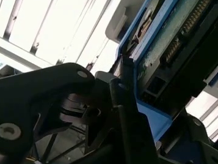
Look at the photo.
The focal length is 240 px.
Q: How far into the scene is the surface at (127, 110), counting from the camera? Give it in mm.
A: About 96 mm.
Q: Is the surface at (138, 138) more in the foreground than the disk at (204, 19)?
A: yes
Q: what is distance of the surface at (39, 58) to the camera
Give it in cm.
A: That's 36.6 cm.
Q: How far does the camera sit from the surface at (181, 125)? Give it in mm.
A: Approximately 122 mm.
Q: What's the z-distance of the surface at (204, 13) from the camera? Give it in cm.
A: 10.7 cm from the camera.
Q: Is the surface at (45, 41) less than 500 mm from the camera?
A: yes
